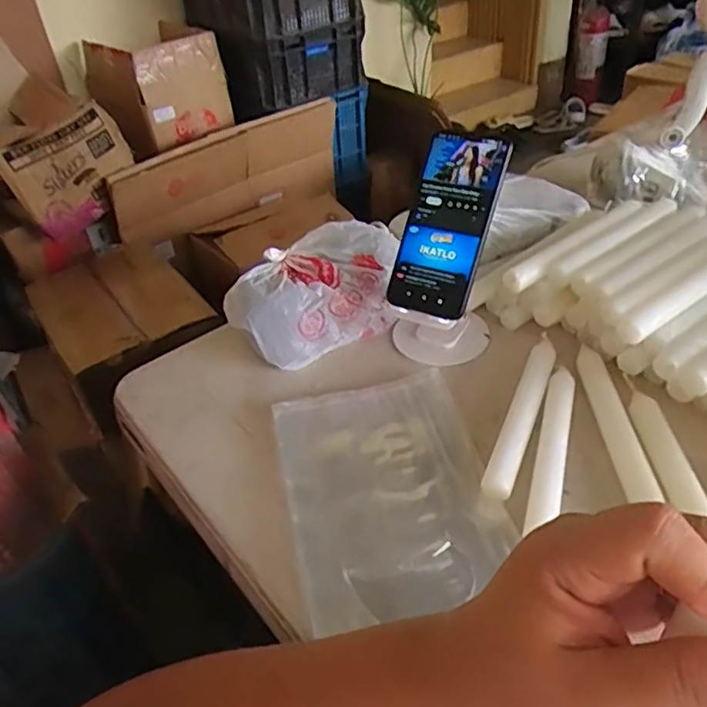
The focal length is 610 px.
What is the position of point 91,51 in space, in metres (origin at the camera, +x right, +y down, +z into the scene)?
(-1.035, -1.190, 2.400)

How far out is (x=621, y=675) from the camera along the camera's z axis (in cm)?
17.7

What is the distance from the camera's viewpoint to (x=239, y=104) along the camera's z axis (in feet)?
6.87

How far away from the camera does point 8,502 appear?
59.1 cm

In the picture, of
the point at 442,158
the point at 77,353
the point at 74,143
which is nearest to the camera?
the point at 442,158

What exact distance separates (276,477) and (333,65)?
1.86 m

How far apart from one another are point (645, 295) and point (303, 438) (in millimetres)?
319

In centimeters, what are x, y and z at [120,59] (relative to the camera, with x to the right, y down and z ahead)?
(-77.3, -97.5, 201.7)

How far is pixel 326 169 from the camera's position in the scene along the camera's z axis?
2.08m

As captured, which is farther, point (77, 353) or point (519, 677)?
point (77, 353)

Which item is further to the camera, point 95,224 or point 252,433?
point 95,224

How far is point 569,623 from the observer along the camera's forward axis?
189 mm

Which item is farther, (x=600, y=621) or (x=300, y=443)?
(x=300, y=443)

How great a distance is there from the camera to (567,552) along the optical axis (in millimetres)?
191

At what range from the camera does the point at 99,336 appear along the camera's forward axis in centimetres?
124.9

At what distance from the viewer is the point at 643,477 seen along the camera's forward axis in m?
0.45

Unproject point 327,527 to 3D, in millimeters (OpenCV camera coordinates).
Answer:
(-19, 128, 445)

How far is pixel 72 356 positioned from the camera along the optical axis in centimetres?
123.0

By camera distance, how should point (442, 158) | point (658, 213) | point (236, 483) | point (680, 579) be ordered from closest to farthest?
1. point (680, 579)
2. point (236, 483)
3. point (442, 158)
4. point (658, 213)

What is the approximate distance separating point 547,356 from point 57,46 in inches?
98.47

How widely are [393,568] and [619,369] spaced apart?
27.6cm

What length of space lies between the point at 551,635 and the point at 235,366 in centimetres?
45.5

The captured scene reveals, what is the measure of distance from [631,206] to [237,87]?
69.24 inches
